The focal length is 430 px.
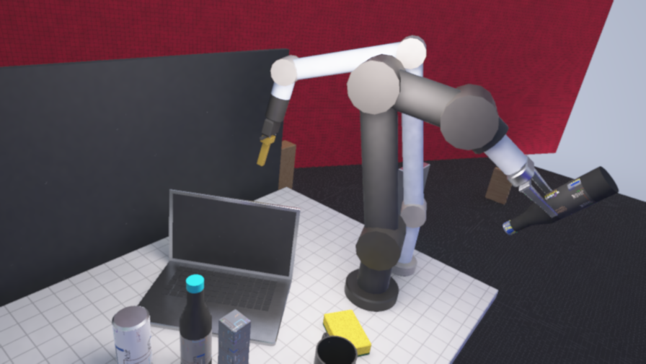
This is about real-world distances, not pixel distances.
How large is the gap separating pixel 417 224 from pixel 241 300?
0.50m

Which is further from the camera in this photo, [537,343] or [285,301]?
[537,343]

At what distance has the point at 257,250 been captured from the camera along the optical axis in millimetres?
1115

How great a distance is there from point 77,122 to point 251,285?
0.57m

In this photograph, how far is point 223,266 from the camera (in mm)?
1141

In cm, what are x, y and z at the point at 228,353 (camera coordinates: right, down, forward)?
(-16.8, 30.3, 75.5)

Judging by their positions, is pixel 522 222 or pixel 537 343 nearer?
pixel 522 222

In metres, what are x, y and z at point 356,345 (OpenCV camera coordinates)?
(0.073, 0.357, 0.932)

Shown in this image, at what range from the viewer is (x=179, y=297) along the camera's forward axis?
3.371 ft

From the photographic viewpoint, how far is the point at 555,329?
7.841 feet

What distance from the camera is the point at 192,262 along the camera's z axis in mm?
1145

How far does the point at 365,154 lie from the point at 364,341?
415 mm

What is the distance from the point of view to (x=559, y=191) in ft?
2.89

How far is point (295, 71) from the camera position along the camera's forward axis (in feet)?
3.52

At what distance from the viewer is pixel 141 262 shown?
45.14 inches

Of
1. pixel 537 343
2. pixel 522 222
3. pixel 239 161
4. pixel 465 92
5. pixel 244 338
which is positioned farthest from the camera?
pixel 537 343

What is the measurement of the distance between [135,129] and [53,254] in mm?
368
